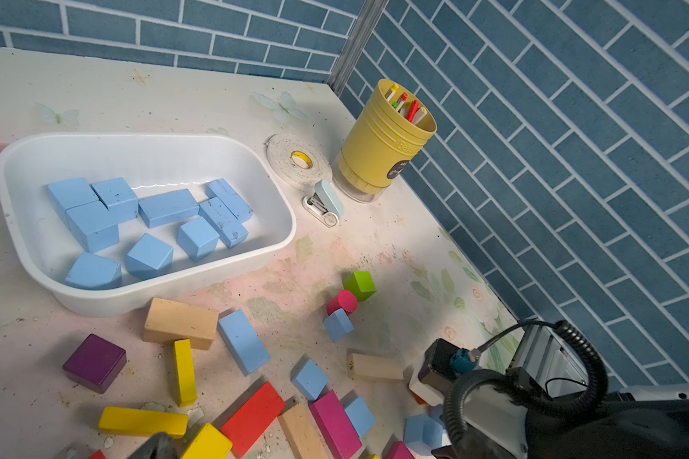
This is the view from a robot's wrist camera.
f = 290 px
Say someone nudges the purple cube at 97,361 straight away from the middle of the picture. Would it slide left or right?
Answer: left
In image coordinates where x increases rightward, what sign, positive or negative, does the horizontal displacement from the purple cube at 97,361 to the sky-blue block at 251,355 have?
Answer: positive
